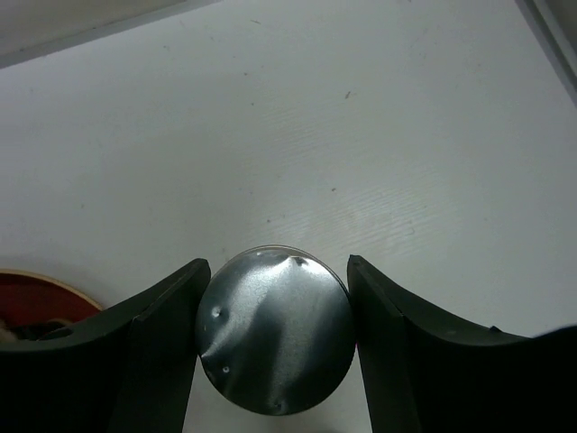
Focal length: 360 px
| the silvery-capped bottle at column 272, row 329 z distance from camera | 0.11 metres |
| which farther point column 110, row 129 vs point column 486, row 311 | point column 110, row 129 |
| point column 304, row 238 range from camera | 0.30 metres |
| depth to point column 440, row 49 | 0.33 metres |
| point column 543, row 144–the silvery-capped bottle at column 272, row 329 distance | 0.32 metres |
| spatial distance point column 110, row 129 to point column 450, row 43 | 0.33 metres |
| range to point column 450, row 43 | 0.33 metres |
